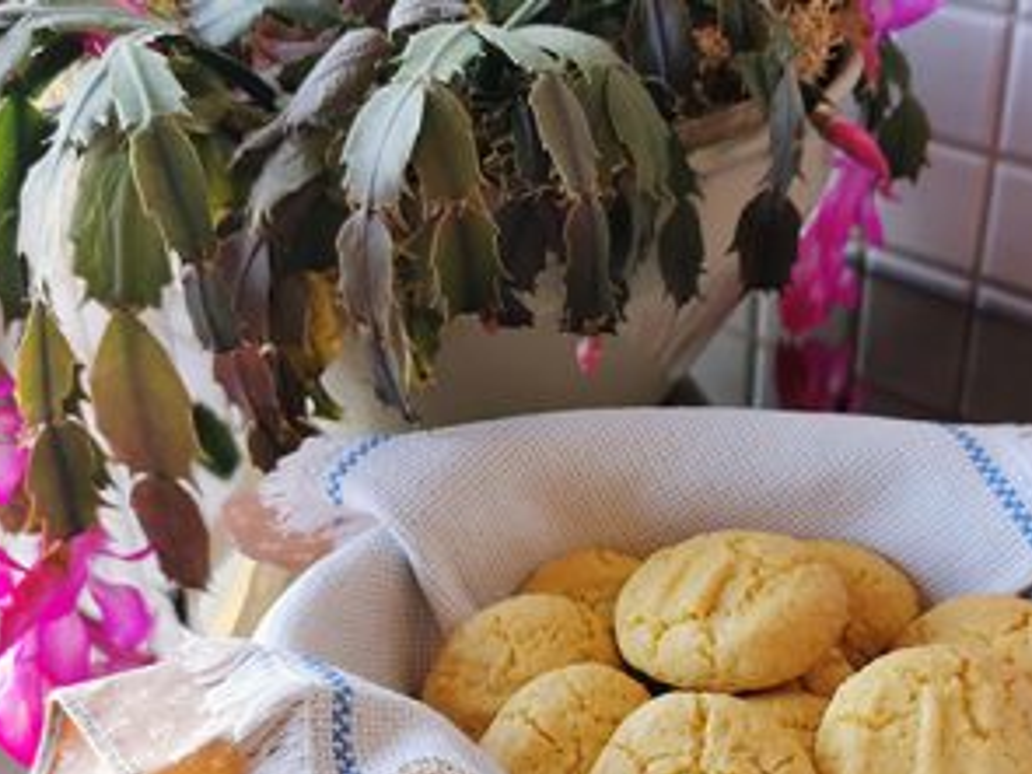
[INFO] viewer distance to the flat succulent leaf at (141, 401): 588 millimeters
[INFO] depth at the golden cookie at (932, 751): 542 millimeters
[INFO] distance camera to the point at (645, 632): 586 millimeters
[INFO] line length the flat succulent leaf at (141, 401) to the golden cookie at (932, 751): 208 millimeters
